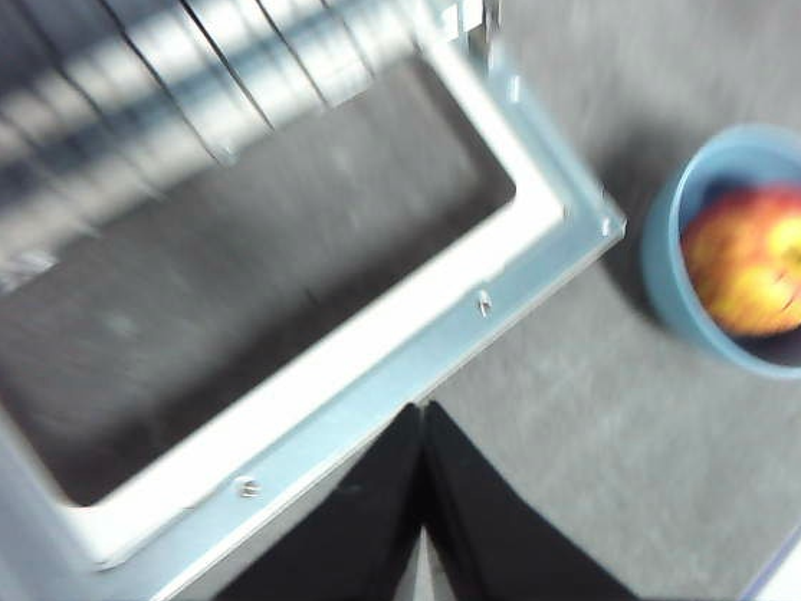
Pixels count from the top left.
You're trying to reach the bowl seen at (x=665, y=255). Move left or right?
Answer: right
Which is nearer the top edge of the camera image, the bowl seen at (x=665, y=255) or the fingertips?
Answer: the bowl seen at (x=665, y=255)
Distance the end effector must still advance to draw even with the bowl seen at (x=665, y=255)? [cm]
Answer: 19.2 centimetres
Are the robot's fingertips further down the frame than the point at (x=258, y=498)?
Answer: no
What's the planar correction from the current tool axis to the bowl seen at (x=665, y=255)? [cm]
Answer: right: 11.6 centimetres / down: 3.7 centimetres
